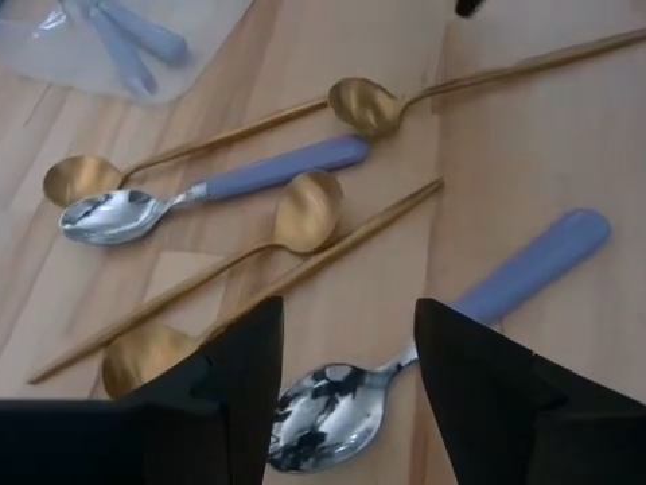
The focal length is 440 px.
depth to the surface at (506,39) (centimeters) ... 25.0
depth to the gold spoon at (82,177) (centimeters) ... 24.3
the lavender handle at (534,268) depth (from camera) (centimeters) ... 18.3
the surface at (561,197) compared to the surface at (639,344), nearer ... surface at (639,344)
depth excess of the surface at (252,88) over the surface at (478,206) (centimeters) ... 6.6
